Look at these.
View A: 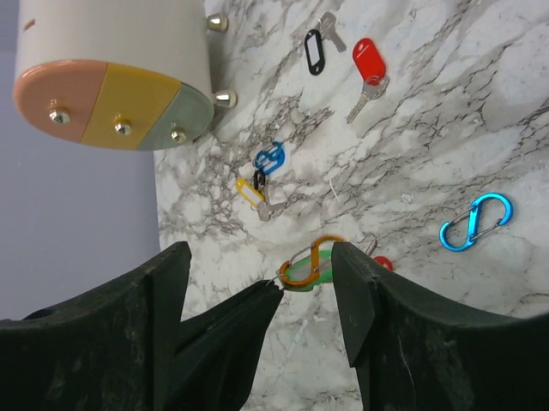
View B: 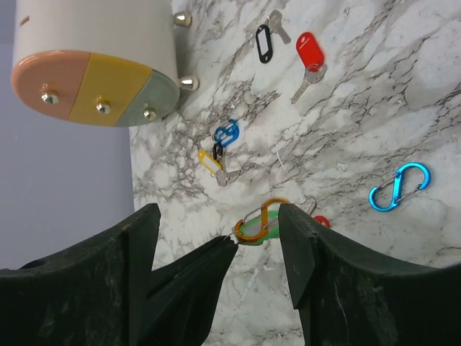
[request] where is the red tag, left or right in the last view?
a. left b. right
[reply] b. right
